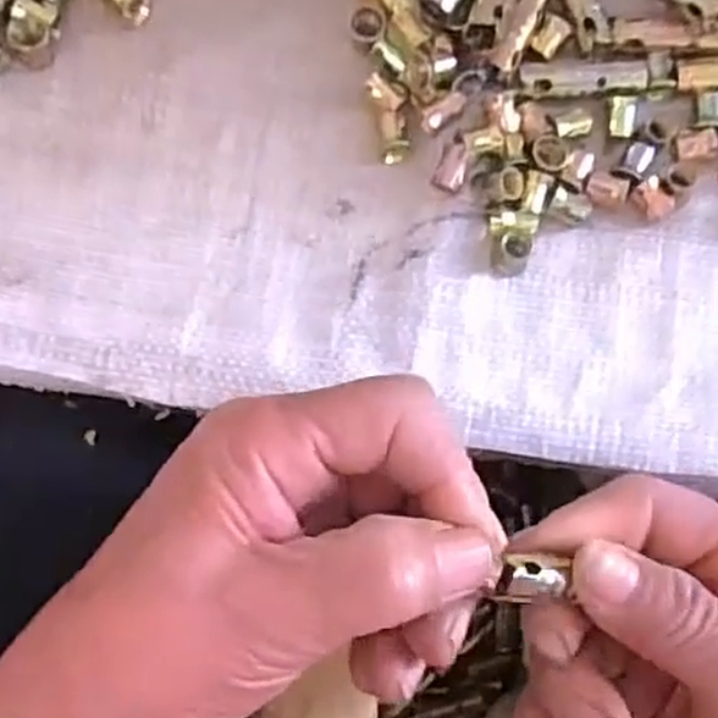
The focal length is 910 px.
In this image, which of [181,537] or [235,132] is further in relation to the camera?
[235,132]

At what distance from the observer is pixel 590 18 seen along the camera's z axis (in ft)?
0.940

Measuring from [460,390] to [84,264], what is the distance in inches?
4.67

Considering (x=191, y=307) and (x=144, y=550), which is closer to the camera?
(x=144, y=550)

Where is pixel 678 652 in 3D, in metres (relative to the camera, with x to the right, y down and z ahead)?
(0.076, 0.070, 0.210)

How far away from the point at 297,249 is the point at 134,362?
5.9 cm

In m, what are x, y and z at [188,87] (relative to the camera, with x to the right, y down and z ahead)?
(-0.053, -0.085, 0.290)

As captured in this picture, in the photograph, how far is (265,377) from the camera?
26.9cm

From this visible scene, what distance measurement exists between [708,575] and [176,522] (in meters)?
0.137

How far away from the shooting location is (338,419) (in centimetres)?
20.8

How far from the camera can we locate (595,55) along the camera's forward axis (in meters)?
0.289

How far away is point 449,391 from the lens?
268 millimetres

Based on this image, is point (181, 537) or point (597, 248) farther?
point (597, 248)

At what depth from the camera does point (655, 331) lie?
0.276 metres

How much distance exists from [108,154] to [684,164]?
0.179m

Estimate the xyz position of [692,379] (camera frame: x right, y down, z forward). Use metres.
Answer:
(0.102, 0.006, 0.272)

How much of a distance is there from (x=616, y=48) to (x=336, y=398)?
0.521ft

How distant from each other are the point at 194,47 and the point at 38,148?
0.058 meters

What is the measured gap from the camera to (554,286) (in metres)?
0.281

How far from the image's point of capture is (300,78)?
291 mm

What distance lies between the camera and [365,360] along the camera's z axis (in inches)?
10.63
